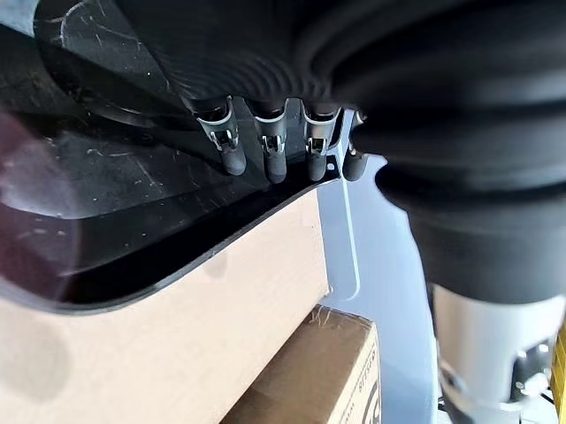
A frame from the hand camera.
estimated depth of pixel [279, 137]: 15.5 cm
pixel [275, 137] → pixel [158, 136] length: 6.7 cm
pixel [275, 137] depth (from camera): 15.3 cm
